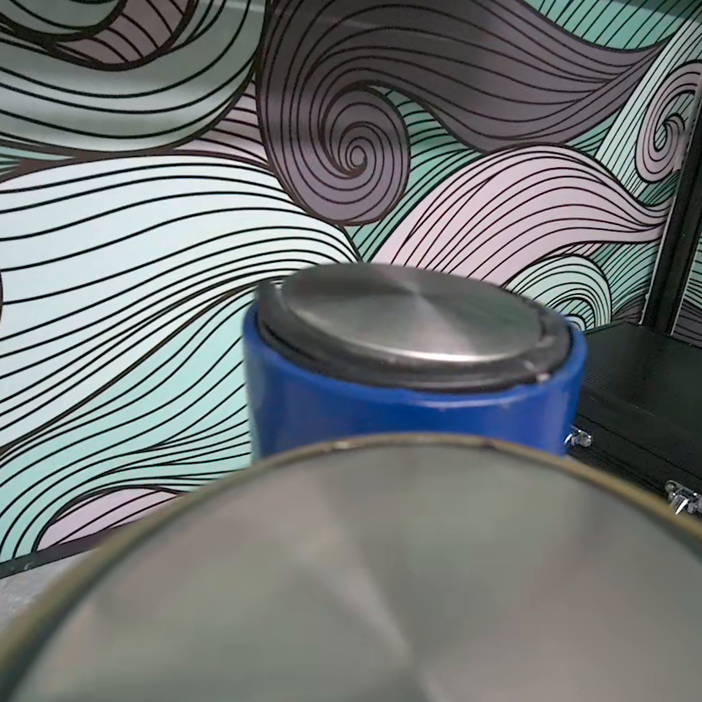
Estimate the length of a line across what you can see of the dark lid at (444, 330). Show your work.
Real span ≈ 5.4 cm
Edge pixels: (258, 313), (570, 343)
Span in pixels = √((570 − 258)² + (343 − 313)²) = 313 px
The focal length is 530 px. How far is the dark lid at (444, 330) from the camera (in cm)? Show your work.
Depth = focal length × real span ÷ span in pixels = 530 × 5.4 ÷ 313 = 9.1 cm
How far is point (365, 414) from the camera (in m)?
0.076
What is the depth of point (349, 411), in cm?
7.6
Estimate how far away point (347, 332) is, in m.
0.084
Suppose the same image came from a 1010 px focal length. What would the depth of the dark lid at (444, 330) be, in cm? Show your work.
Depth = focal length × real span ÷ span in pixels = 1010 × 5.4 ÷ 313 = 17.4 cm
